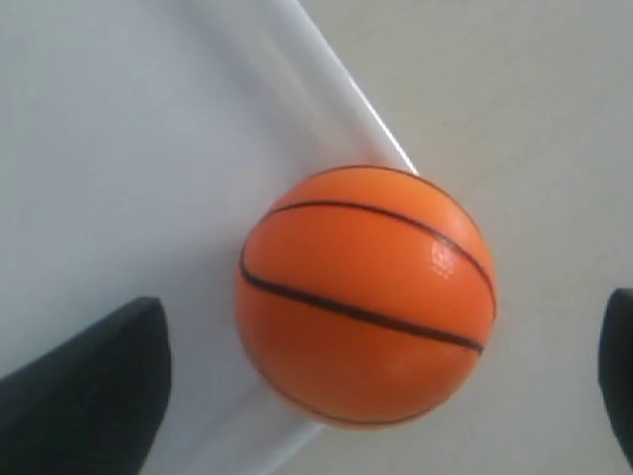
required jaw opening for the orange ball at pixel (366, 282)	5.4 cm
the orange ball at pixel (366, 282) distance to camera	11.8 cm
